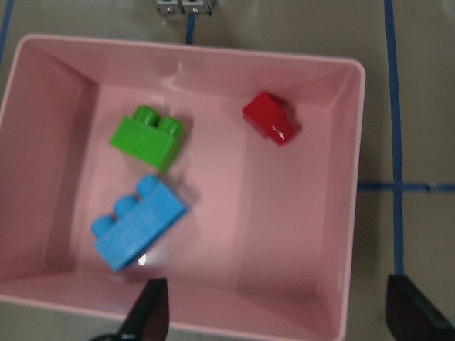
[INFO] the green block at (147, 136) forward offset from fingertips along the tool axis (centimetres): 24
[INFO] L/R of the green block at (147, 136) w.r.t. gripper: left
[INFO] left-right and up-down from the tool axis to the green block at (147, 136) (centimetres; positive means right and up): (-12, 6)
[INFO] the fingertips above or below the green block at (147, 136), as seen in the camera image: below
